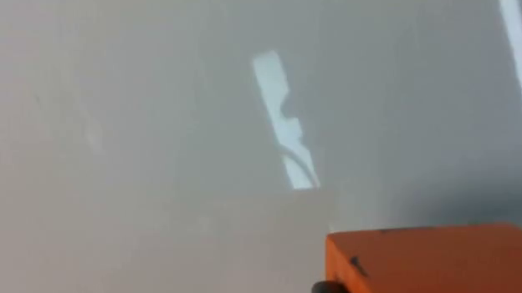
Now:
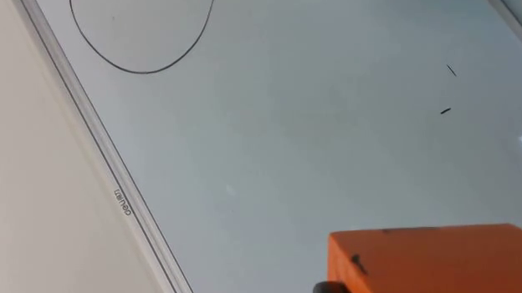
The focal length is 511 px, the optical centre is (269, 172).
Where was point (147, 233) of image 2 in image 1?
out of view
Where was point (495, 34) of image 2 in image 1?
out of view
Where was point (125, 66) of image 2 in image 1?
out of view
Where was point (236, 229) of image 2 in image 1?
[40, 154]
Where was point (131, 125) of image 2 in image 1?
out of view
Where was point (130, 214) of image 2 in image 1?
out of view
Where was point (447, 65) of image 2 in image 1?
out of view
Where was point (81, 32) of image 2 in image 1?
out of view
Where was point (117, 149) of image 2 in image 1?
out of view
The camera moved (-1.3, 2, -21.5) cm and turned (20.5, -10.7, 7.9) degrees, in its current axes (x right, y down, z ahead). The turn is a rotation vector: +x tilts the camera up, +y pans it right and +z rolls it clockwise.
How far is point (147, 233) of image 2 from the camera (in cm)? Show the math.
Match in image 1: out of view, so can't triangulate
Depth ≈ 37.5 cm
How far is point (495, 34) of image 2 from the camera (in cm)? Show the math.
Match in image 1: out of view, so can't triangulate
Depth ≈ 47.3 cm
